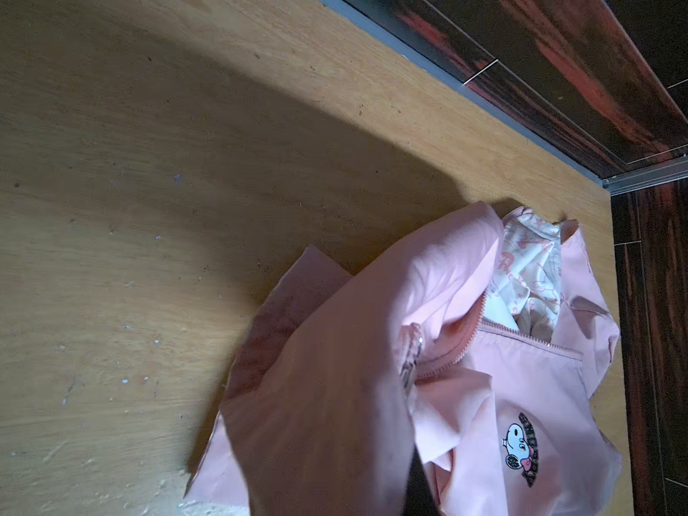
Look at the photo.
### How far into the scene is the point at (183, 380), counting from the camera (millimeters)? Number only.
209

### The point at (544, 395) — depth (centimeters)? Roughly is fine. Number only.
29

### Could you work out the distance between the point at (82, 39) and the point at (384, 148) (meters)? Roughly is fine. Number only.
0.23

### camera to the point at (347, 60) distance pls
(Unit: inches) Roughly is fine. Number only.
12

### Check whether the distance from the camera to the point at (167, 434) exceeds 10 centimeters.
Yes.

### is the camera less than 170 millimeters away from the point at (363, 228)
No.

